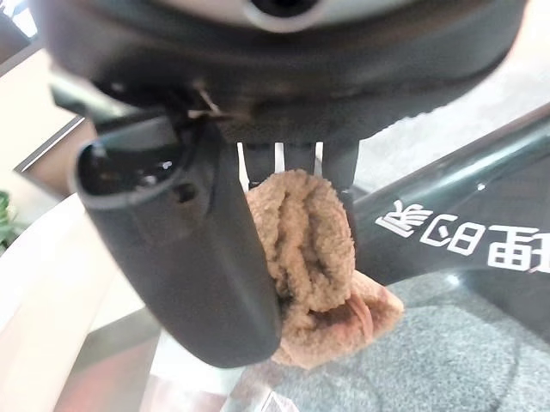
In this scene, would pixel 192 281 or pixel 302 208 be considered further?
pixel 302 208

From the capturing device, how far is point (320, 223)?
0.085 metres

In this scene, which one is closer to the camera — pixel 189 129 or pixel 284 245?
pixel 189 129

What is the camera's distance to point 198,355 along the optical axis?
8.0 cm

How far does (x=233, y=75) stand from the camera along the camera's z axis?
49 millimetres

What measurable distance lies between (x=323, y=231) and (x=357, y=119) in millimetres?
36

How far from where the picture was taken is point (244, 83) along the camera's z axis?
51 mm

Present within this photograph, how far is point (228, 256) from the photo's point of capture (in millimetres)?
61

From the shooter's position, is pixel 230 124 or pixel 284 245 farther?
pixel 284 245

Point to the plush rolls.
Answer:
(309, 257)

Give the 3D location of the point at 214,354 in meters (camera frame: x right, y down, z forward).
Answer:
(-0.019, 0.044, 0.081)

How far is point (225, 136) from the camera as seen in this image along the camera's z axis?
0.067 meters

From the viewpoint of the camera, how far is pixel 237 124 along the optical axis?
0.207 feet

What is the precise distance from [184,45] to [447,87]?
0.174 ft

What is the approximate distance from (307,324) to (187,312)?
1.58 inches

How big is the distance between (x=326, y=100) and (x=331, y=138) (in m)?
0.017

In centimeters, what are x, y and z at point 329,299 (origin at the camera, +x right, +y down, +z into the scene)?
(1.7, 2.8, 8.5)

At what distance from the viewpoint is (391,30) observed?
0.043m
